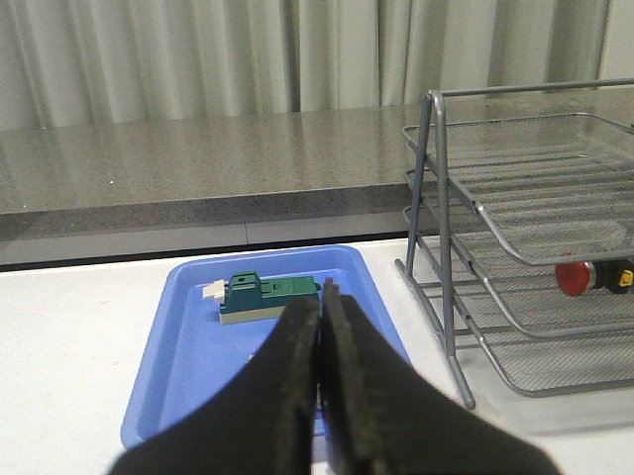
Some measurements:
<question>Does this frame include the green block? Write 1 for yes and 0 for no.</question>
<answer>1</answer>
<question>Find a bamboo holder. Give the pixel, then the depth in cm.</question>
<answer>Not visible.</answer>
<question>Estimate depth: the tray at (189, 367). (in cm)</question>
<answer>Around 51.8 centimeters.</answer>
